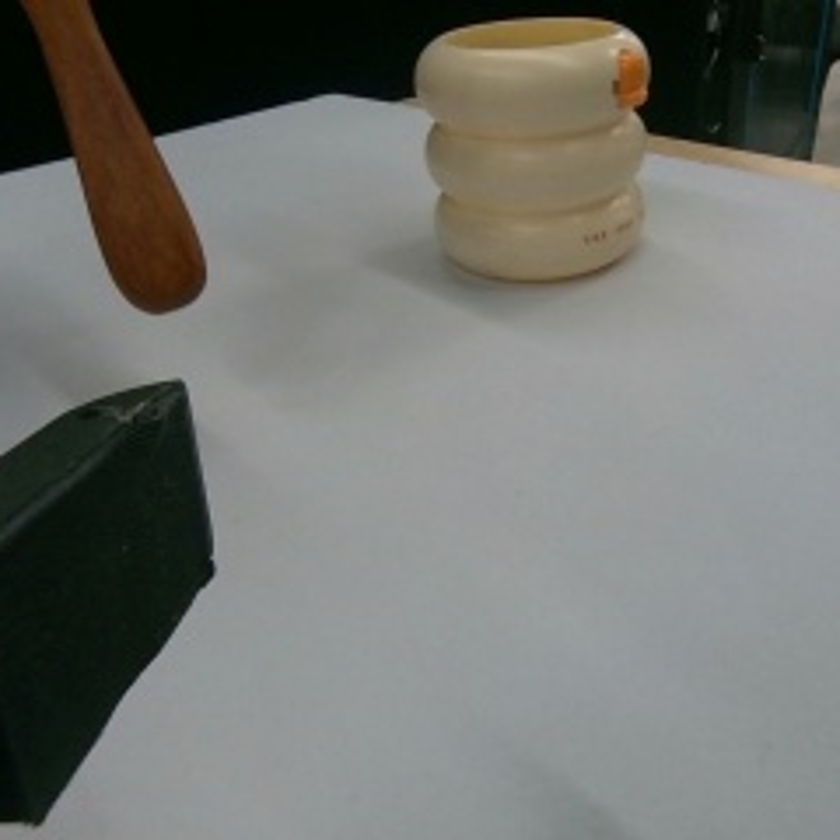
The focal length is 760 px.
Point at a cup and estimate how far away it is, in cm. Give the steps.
Pixel: (540, 145)
Endpoints: (428, 150), (645, 150)
Size in pixels = 645 - 428 = 217 px
Physical size ≈ 9.7 cm
Depth = focal length * physical size / size in pixels = 760 * 9.7 / 217 = 34.0 cm
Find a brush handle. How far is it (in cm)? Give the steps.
Pixel: (117, 159)
Endpoints: (78, 162), (151, 138)
Size in pixels = sqrt((151 - 78)^2 + (162 - 138)^2) = 77 px
Physical size ≈ 2.2 cm
Depth = focal length * physical size / size in pixels = 760 * 2.2 / 77 = 21.7 cm
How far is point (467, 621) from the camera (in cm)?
19.5
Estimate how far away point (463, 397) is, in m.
0.28
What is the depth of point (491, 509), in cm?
23.0
